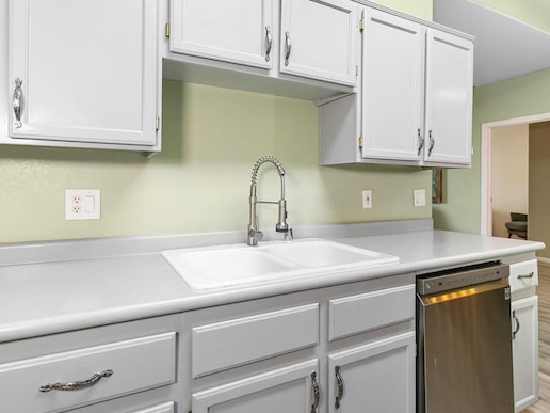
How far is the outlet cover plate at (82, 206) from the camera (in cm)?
136.8
